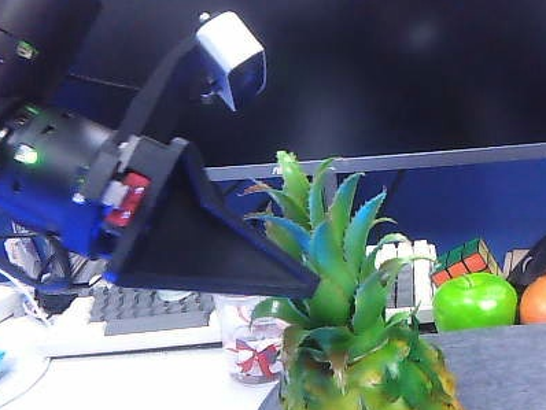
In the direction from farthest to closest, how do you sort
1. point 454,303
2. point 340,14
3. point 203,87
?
point 340,14 > point 454,303 > point 203,87

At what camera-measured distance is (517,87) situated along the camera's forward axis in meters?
0.582

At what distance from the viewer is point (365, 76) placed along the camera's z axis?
2.070ft

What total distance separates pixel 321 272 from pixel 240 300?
292 mm

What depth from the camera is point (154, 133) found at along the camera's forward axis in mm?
304

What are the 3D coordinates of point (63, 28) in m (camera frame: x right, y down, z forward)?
(-0.101, -0.086, 0.316)

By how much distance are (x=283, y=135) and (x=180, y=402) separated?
0.288 metres

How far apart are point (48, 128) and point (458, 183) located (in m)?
0.571

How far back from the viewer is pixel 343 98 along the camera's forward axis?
0.645 m

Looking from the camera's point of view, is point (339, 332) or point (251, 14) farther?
point (251, 14)

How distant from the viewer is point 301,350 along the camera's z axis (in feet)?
0.992

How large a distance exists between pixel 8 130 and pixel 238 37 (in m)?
0.112

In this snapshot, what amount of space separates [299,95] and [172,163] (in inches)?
16.67

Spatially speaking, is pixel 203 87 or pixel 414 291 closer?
pixel 203 87

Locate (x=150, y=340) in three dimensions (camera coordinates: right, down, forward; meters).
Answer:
(-0.130, 0.145, 0.691)

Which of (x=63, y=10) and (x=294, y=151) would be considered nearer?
(x=63, y=10)

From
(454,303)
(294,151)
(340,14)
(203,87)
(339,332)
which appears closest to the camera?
(339,332)

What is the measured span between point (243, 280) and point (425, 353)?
0.092m

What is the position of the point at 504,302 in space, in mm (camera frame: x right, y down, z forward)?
(209, 88, 549)

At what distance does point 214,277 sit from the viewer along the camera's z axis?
0.273 metres

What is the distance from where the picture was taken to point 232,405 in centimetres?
56.4

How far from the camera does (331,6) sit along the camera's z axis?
625 millimetres

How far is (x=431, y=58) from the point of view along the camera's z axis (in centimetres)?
60.4
